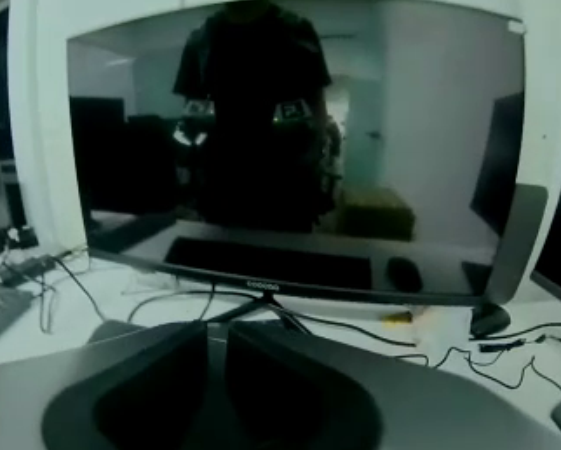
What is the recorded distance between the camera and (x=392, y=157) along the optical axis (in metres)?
0.286

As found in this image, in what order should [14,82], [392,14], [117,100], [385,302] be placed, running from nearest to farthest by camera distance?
[392,14] → [117,100] → [385,302] → [14,82]

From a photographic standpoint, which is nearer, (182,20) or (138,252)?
(182,20)

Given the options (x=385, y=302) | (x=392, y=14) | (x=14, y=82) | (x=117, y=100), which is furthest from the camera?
(x=14, y=82)

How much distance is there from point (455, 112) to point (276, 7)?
22.9 cm

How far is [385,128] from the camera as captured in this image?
0.275m

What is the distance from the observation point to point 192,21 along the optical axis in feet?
0.788

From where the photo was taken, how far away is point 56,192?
56.2 cm

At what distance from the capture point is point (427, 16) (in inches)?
8.83

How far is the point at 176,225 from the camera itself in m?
0.342

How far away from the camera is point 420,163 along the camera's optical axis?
0.286 metres

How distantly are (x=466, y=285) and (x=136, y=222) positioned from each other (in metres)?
0.470

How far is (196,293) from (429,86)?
1.611 ft

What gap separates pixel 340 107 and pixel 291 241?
16.8 cm

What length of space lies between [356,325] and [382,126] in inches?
12.84

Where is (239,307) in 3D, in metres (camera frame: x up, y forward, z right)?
(-0.142, 0.440, -0.066)

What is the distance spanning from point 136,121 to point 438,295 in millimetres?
464

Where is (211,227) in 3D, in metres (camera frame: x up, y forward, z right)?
(-0.005, 0.337, -0.089)

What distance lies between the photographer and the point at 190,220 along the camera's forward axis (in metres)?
0.337

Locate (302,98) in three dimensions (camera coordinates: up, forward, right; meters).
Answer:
(0.136, 0.269, 0.027)

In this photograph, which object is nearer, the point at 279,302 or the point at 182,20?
the point at 182,20

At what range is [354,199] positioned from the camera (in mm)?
308

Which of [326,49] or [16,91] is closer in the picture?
[326,49]
